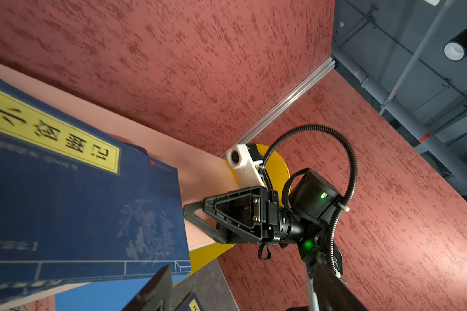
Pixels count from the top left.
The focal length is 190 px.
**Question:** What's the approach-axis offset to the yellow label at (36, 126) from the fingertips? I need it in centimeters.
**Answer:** 8.4 centimeters

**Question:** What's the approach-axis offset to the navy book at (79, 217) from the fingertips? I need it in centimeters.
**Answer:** 4.8 centimeters

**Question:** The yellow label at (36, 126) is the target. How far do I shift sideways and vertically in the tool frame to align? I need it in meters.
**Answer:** Left by 0.157 meters and up by 0.048 meters

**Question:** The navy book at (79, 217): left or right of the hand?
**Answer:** Left

